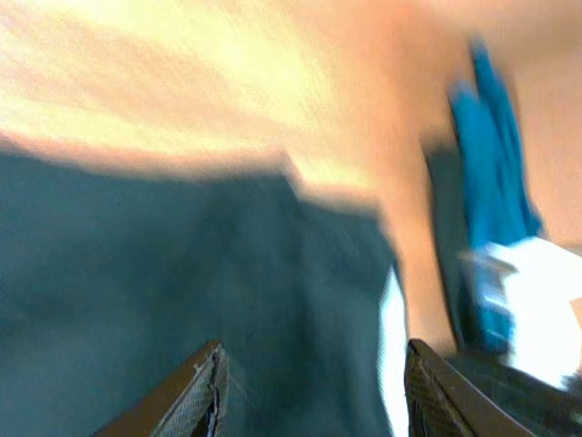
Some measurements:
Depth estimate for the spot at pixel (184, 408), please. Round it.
Estimated at 7 cm.

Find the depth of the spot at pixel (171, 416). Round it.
Maybe 6 cm.

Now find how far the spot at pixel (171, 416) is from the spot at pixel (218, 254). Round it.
Just about 22 cm.

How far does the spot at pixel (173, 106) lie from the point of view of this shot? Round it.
Close to 27 cm.

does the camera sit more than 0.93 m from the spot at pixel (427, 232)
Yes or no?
No.

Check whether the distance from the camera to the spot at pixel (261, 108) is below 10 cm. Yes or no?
No.

